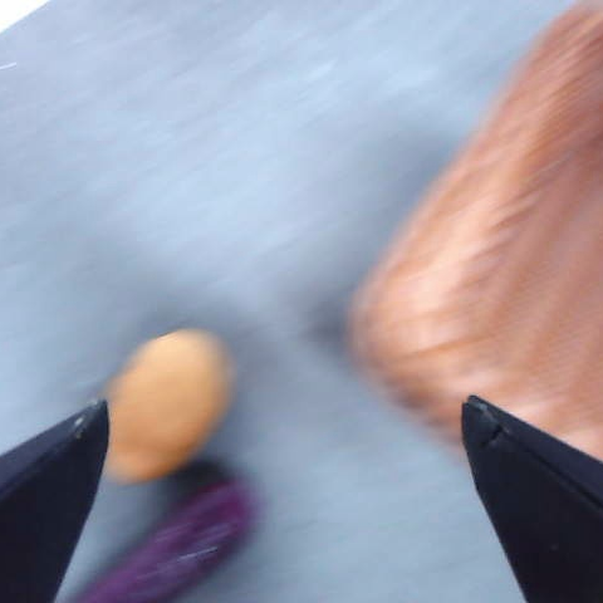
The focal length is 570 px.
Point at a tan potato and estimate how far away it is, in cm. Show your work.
Location: (170, 395)
Endpoints: (168, 472), (170, 333)
Size in pixels = √((170 − 168)² + (472 − 333)²) = 139 px
True size ≈ 8.3 cm
Distance from the camera = focal length × true size ÷ size in pixels = 570 × 8.3 ÷ 139 = 34.0 cm
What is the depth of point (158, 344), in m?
0.348
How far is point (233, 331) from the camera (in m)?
0.405
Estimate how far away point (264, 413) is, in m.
0.377
